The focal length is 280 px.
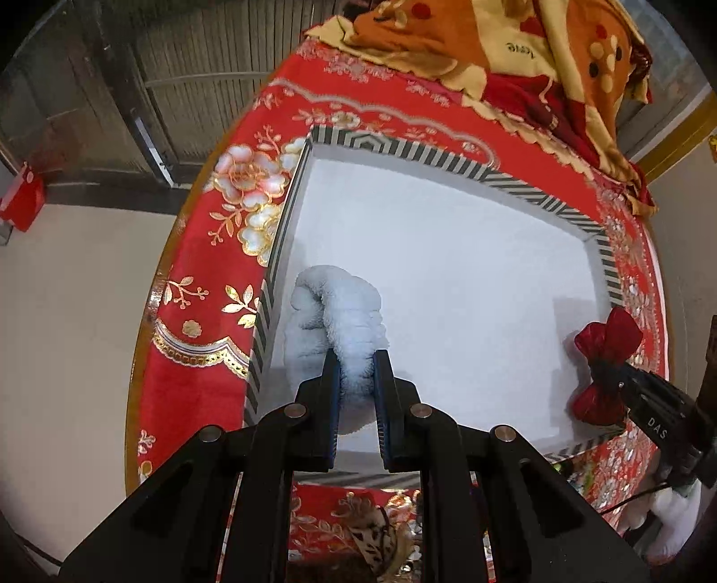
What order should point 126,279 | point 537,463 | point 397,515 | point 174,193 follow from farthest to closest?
point 174,193 → point 126,279 → point 397,515 → point 537,463

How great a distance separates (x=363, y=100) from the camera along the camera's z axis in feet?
0.808

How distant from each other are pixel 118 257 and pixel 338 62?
49.16 inches

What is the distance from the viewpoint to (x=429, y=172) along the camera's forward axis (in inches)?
8.29

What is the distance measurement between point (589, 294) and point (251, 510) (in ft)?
1.111

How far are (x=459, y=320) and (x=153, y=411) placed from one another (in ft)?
0.717

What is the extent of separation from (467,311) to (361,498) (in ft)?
0.500

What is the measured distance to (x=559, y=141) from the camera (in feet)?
1.010

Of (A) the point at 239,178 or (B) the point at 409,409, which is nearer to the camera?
(B) the point at 409,409

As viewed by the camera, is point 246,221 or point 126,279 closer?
point 246,221

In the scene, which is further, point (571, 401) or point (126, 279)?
point (126, 279)

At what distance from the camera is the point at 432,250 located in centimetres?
20.1

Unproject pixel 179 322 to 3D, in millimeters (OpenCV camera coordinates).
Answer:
(-110, 18, 149)

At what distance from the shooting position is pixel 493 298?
0.653 feet

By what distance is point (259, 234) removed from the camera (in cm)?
18.4

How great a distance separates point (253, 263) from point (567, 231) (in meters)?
0.319

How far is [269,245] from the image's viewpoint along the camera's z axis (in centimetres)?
18.3

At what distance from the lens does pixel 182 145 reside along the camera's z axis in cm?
83.4

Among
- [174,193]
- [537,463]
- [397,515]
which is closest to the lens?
[537,463]

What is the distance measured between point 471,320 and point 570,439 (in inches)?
6.73

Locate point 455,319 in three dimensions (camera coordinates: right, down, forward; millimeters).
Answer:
(72, 19, 188)

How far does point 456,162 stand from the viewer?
19.5 centimetres

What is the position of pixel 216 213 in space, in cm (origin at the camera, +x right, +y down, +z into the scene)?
(-9.7, -5.6, 17.1)
